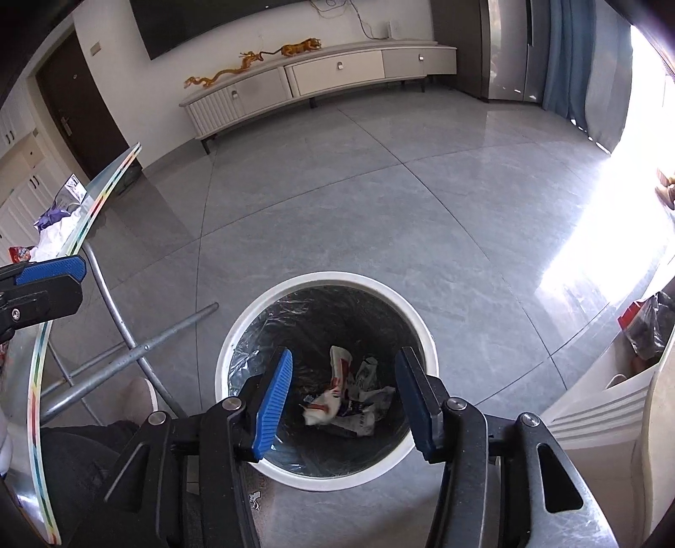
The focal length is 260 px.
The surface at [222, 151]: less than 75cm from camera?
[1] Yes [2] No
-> 2
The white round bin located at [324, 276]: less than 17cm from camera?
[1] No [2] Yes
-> 1
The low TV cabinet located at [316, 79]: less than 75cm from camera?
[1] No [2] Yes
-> 1
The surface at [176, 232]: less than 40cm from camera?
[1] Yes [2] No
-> 2
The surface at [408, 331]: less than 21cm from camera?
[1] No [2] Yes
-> 1
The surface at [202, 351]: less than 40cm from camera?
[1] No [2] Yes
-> 1
